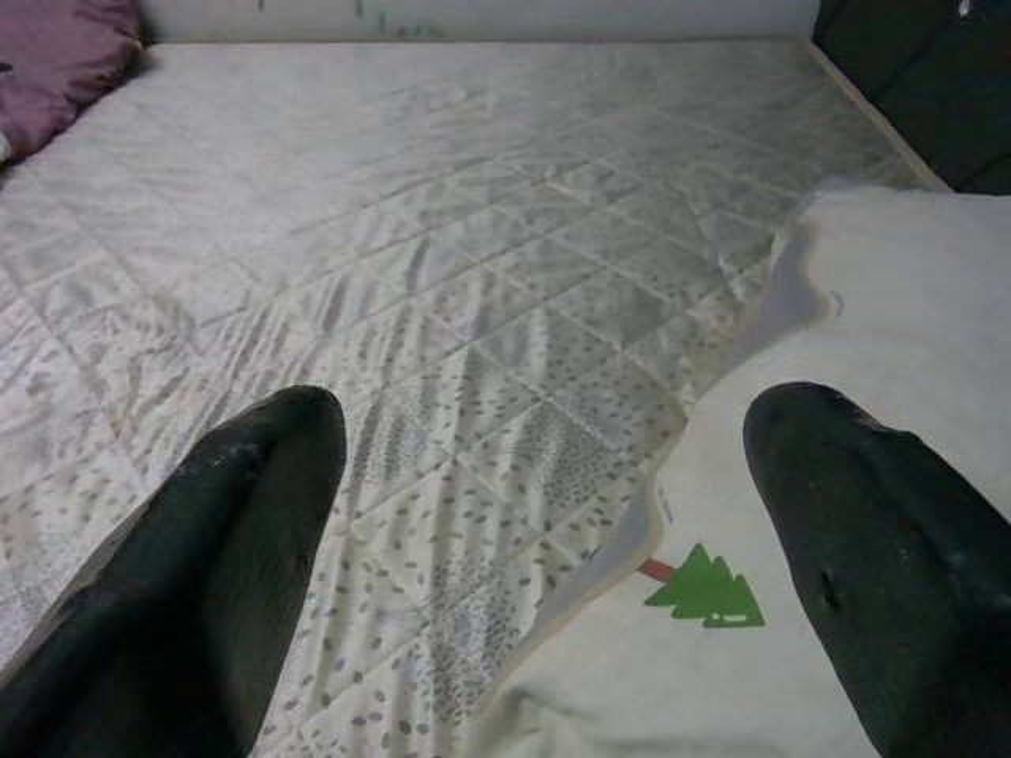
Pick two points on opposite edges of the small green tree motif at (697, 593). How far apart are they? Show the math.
Physical size ≈ 3.6 cm
Edge pixels: (671, 570), (734, 627)
Size in the image = √((734 − 671)² + (627 − 570)²) = 85 px
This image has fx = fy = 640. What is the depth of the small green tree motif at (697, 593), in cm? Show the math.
Depth = focal length × physical size ÷ size in the image = 640 × 3.6 ÷ 85 = 27.1 cm
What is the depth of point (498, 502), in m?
0.474
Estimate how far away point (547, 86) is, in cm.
103.4
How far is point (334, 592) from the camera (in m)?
0.426
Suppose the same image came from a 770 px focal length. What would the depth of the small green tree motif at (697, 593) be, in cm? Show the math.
Depth = focal length × physical size ÷ size in the image = 770 × 3.6 ÷ 85 = 32.6 cm
